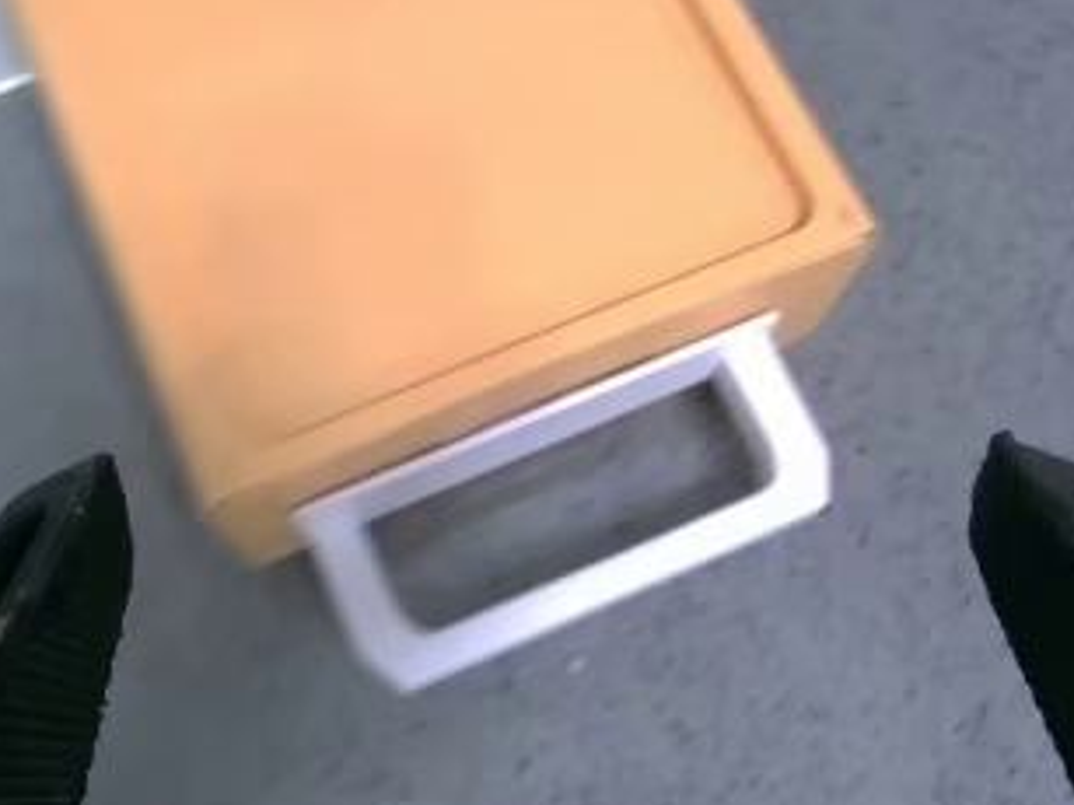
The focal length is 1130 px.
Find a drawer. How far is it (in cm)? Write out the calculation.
Location: (411, 148)
Edges: (127, 327), (781, 68)
Span in the image = sqrt((781 - 127)^2 + (327 - 68)^2) = 703 px
Physical span ≈ 19.7 cm
Distance from the camera = focal length * physical span / span in the image = 1130 * 19.7 / 703 = 31.7 cm
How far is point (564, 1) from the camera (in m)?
0.332
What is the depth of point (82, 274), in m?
0.390
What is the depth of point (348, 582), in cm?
31.6
